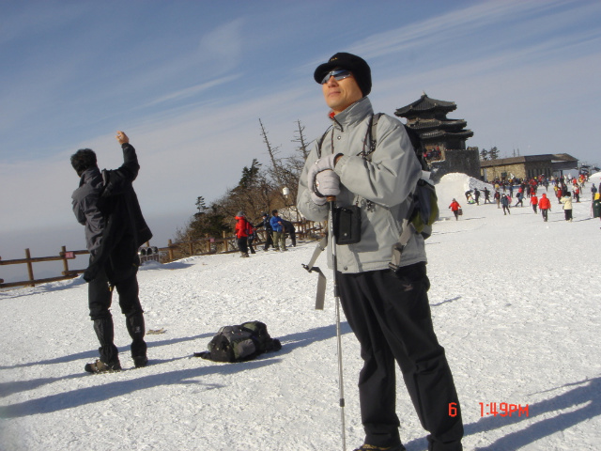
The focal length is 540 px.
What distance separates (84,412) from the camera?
11.9 feet

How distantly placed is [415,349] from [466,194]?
58114 mm

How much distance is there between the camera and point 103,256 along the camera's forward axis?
14.8 ft

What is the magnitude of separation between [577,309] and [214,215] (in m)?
39.7

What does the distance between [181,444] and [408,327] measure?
1.48 metres

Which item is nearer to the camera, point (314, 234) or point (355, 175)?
point (355, 175)

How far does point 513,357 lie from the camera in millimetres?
4090

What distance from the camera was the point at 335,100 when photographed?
2.67 metres

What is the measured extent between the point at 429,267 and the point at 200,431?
28.6 feet

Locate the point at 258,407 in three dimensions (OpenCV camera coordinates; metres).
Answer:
(-0.27, 1.17, 3.45)

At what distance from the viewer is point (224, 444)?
9.57ft

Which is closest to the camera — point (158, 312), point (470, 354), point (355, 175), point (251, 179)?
point (355, 175)

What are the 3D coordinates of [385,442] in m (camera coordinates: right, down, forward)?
(0.41, 1.03, 2.55)

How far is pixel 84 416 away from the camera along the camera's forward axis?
139 inches

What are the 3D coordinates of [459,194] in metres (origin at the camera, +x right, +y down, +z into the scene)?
(19.37, -3.71, 65.25)

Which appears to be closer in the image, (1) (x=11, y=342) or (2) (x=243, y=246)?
(1) (x=11, y=342)

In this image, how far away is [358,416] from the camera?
3154mm

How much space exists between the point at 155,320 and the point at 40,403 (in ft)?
12.3

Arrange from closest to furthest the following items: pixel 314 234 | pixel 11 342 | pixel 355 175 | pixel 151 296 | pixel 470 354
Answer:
pixel 355 175 → pixel 470 354 → pixel 11 342 → pixel 151 296 → pixel 314 234

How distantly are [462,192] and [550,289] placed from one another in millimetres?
62143

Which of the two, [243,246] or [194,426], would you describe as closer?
[194,426]

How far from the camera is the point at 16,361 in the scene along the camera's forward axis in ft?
18.3

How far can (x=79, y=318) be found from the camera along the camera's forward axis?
8.39 meters
